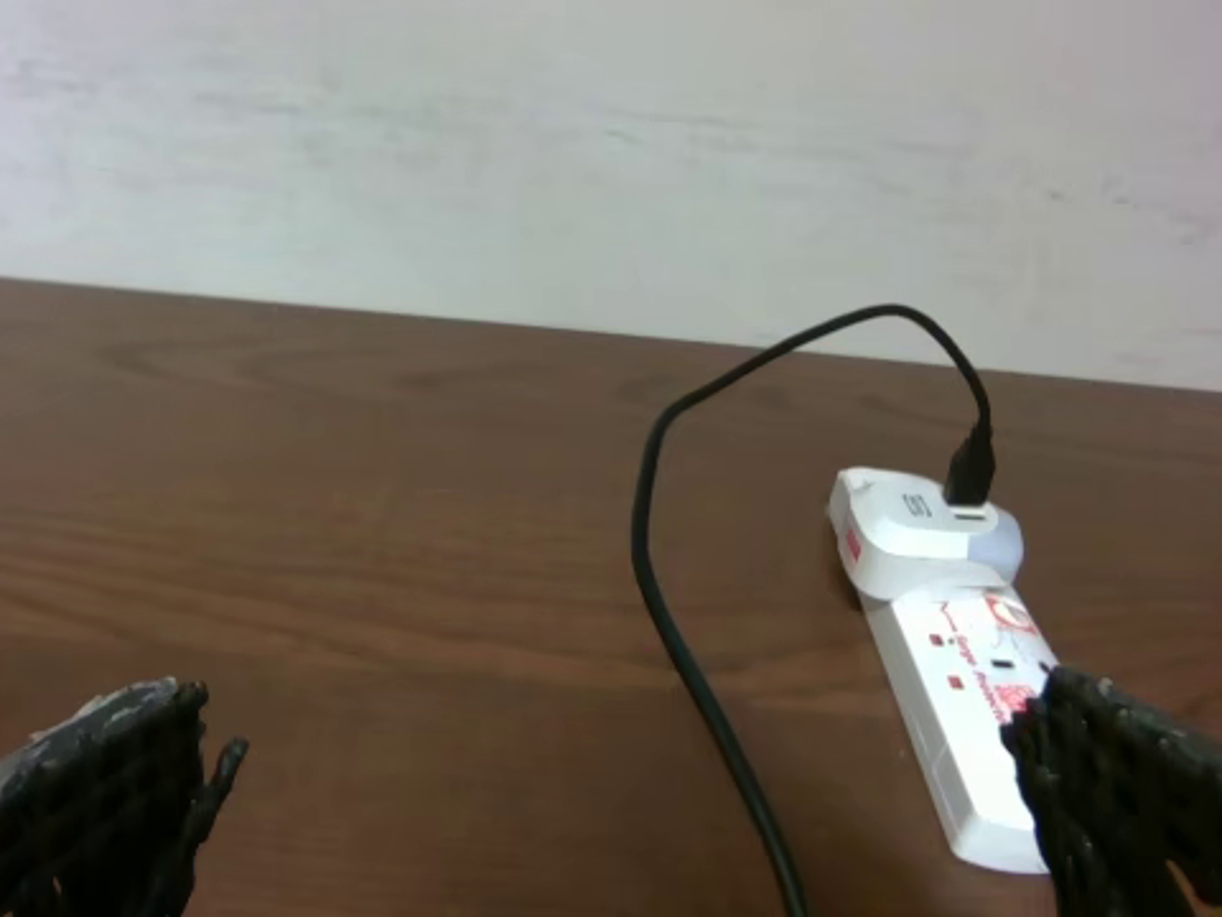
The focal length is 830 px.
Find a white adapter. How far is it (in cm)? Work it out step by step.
Pixel: (927, 551)
Edge pixels: (894, 690), (1039, 635)
Span in the image = √((1039 − 894)² + (690 − 635)²) = 155 px
Real span ≈ 6.3 cm
Distance = focal length × real span / span in the image = 830 × 6.3 / 155 = 33.7 cm
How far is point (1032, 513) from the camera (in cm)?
45.0
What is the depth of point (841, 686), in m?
0.33
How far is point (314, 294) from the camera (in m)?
0.60
